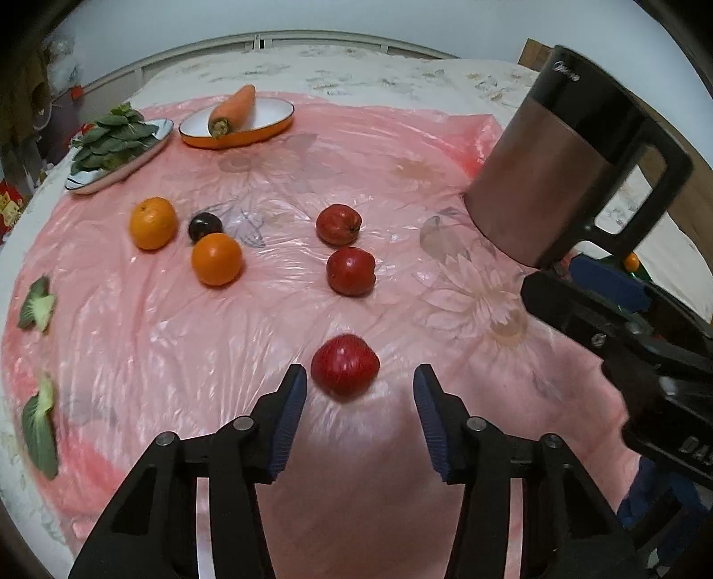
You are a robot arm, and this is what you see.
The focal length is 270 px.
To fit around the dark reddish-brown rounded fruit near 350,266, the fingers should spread 3.1 centimetres.
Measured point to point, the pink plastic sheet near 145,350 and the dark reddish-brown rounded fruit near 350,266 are 14.9 centimetres apart.
